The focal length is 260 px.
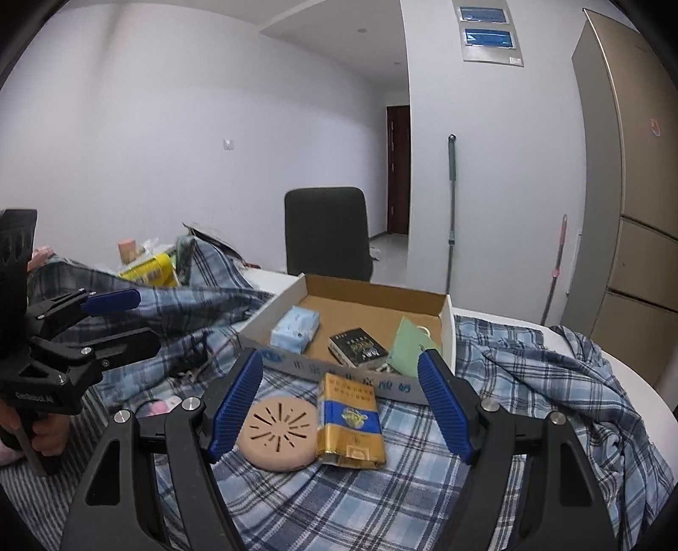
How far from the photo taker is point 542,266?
1.01m

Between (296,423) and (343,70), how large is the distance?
3522 millimetres

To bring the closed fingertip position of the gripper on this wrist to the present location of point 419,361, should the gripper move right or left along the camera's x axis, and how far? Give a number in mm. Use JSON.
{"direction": "right", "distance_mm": 37}

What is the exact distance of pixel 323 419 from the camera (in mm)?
186

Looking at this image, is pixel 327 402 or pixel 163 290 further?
pixel 163 290

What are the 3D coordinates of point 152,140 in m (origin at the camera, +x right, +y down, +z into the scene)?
(-1.140, -0.874, 1.116)

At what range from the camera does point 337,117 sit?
8.481ft

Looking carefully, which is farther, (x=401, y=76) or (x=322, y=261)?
(x=401, y=76)

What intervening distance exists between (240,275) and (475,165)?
1.21m

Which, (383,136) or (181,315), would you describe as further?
(383,136)

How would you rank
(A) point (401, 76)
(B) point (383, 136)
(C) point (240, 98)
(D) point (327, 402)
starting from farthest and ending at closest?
(B) point (383, 136), (A) point (401, 76), (C) point (240, 98), (D) point (327, 402)

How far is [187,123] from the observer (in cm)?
127.6

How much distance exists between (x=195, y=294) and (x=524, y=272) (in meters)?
1.38

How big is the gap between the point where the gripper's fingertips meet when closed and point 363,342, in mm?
178

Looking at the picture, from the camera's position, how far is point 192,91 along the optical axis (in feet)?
3.94

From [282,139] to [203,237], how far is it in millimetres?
1864

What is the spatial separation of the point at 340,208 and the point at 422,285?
69.2 centimetres

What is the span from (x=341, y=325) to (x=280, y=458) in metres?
0.22

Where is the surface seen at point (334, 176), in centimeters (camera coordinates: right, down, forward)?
(-3.9, -121.8, 280.5)

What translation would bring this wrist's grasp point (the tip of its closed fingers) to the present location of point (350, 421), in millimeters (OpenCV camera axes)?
(9, 77, 63)

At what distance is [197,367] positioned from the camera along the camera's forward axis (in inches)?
10.24

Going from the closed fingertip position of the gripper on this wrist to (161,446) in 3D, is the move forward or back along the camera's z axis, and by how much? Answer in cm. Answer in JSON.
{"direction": "back", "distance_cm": 7.2}

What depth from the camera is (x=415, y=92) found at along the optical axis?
1072 mm

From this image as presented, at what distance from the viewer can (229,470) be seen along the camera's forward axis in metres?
0.16

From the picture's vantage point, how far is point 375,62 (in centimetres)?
230.2

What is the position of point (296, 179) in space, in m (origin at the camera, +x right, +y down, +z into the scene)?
(-0.391, -0.984, 2.328)

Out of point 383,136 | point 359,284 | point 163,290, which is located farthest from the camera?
point 383,136
